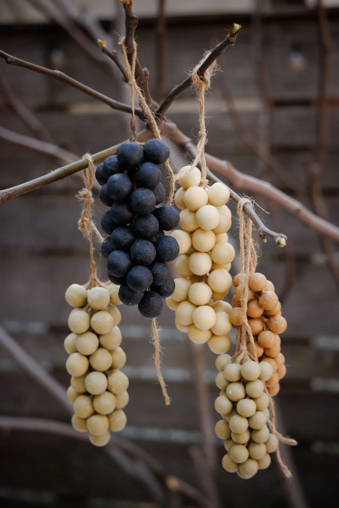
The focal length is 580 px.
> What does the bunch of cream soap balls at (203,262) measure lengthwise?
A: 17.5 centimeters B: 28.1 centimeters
A
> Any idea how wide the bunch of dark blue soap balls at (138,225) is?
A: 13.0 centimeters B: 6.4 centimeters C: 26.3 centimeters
B
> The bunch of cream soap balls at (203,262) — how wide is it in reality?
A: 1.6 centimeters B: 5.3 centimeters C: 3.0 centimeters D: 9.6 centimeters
B
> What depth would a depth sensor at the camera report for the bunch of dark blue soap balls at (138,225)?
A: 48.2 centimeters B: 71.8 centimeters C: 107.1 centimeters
A
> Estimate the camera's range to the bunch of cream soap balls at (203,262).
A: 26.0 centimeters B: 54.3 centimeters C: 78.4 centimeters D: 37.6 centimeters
B
